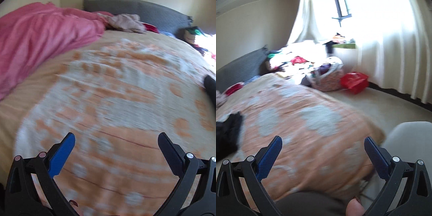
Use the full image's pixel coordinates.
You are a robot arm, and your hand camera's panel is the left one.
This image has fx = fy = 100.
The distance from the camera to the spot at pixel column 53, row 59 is 35.0 cm.
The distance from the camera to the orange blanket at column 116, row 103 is 19.6 cm.
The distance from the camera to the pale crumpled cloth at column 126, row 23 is 75.8 cm.
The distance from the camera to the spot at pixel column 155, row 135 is 14.9 cm.
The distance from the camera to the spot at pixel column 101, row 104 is 19.5 cm.
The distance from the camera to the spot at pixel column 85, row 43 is 45.8 cm.
